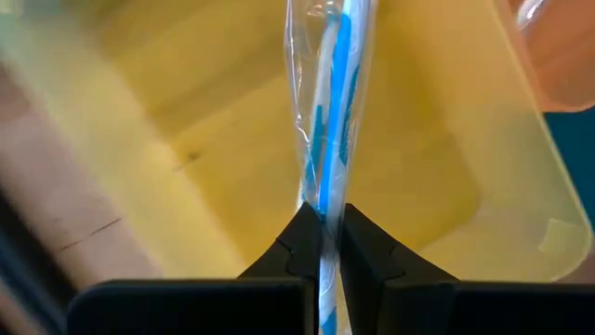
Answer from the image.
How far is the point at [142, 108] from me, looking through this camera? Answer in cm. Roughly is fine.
18

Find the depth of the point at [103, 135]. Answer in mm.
183

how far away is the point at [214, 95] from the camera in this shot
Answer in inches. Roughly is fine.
7

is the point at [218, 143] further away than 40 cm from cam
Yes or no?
no

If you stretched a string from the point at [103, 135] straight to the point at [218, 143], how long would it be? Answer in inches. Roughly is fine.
3

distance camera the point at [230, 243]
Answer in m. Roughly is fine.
0.20

